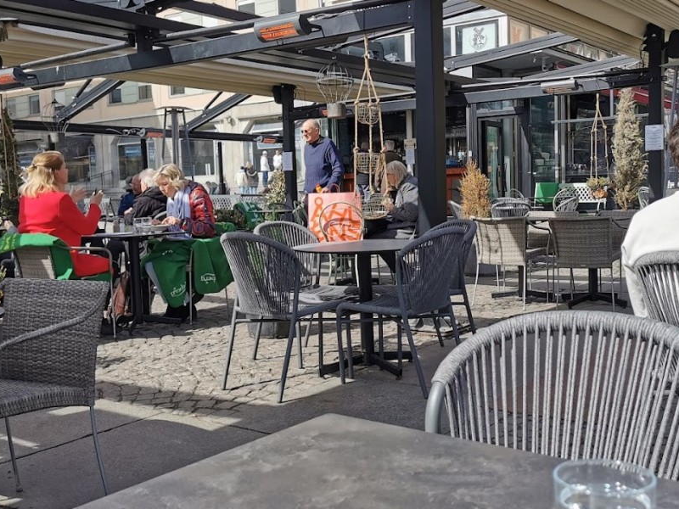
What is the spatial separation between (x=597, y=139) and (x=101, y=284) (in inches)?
668

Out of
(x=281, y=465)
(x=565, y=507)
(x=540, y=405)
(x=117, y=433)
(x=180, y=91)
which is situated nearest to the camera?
(x=565, y=507)

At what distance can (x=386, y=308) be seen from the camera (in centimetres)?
432

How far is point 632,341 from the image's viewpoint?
1629 millimetres

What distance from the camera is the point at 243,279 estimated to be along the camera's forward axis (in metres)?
4.49

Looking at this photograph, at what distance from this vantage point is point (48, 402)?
9.79ft

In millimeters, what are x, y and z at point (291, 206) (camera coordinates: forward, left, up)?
(12628, 738, 743)

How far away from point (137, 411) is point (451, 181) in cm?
1274

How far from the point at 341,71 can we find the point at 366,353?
3285mm

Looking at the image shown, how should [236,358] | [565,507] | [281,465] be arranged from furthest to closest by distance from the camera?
[236,358]
[281,465]
[565,507]

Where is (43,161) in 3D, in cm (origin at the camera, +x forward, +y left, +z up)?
(597, 213, 67)

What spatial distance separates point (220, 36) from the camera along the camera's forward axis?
8690mm

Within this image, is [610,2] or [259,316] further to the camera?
[610,2]

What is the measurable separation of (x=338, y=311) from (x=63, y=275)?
246cm

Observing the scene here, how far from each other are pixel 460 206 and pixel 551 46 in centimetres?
351

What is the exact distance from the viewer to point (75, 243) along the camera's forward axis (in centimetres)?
623

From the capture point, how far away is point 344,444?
1309 millimetres

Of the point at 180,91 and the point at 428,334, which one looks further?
the point at 180,91

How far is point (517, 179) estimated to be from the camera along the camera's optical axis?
19.2 meters

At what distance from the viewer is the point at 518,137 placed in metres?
19.2

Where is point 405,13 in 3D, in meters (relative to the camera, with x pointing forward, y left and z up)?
(5.74, -0.47, 1.72)

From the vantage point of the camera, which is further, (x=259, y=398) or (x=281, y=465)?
(x=259, y=398)

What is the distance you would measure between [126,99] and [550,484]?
1278 inches
